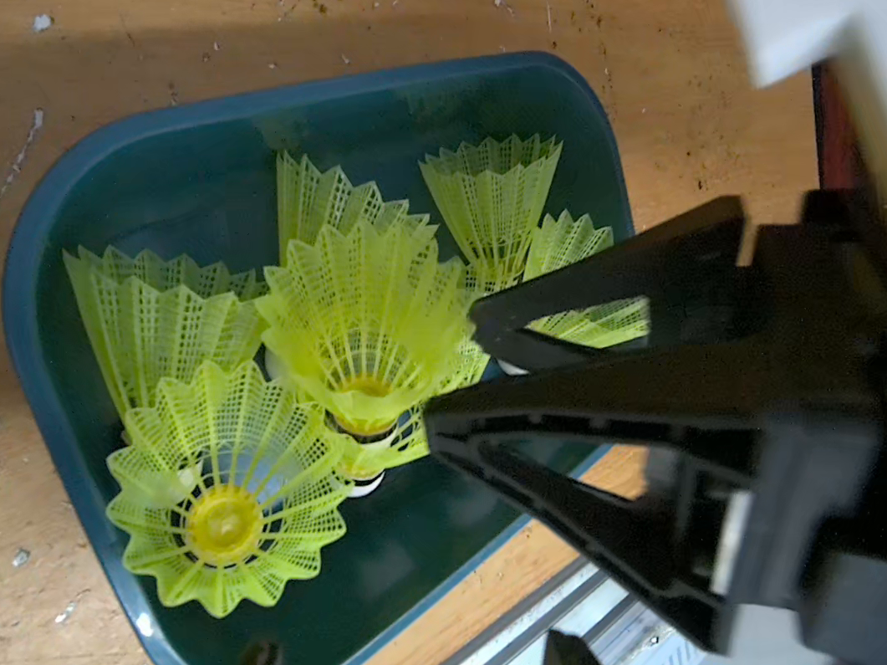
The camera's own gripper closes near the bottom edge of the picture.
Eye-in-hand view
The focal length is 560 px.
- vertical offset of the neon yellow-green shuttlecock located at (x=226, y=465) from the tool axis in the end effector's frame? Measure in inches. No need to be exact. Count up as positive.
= -1
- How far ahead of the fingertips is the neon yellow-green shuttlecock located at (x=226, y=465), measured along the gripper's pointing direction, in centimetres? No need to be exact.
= 8
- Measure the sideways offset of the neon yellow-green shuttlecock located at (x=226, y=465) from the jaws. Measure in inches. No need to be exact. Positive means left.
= 2
